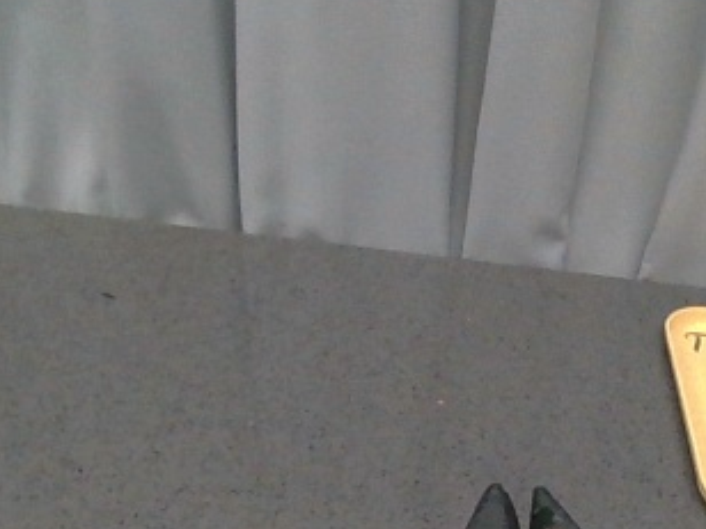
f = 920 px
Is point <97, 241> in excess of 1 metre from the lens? No.
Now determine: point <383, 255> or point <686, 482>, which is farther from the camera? Point <383, 255>, I'd say.
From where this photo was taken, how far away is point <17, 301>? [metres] That's 0.677 metres.
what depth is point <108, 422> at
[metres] The camera is 0.552 metres from point <108, 422>.
